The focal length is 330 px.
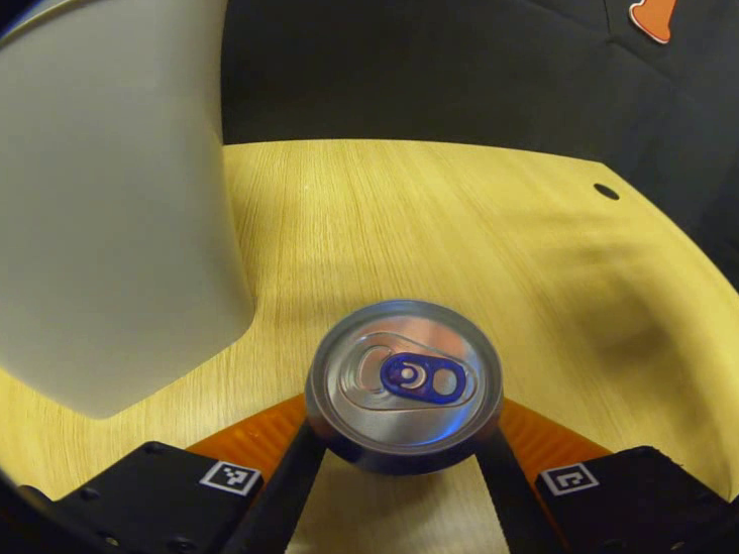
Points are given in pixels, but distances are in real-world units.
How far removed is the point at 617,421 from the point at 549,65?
52.8 centimetres

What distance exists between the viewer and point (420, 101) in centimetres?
39.4

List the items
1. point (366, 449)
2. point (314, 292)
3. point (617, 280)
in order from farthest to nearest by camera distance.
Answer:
1. point (617, 280)
2. point (314, 292)
3. point (366, 449)

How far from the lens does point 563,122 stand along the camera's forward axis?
442 millimetres

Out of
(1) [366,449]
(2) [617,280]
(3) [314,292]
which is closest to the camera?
(1) [366,449]

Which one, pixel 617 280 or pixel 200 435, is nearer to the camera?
pixel 200 435

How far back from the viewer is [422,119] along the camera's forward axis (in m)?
0.425

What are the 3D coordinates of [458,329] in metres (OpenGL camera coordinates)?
(0.030, -0.020, -0.105)

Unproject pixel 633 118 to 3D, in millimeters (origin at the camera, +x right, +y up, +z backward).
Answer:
(533, 367, -416)

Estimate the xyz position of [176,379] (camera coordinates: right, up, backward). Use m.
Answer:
(-0.143, -0.086, -0.196)

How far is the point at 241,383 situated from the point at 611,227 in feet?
1.638

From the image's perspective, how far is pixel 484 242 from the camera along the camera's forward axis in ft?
1.047

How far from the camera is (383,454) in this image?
0.271ft

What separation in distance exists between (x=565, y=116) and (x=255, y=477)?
2.120ft

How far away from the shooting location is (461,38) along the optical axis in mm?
296

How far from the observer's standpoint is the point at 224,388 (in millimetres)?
198

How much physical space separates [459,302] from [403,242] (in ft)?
0.291

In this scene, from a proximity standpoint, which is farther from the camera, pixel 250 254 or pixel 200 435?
pixel 250 254

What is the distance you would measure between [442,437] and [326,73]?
17.18 inches

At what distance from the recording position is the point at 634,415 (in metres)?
0.184

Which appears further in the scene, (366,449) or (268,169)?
(268,169)

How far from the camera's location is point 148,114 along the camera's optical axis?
0.090 metres

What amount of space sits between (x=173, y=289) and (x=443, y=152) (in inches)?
17.28
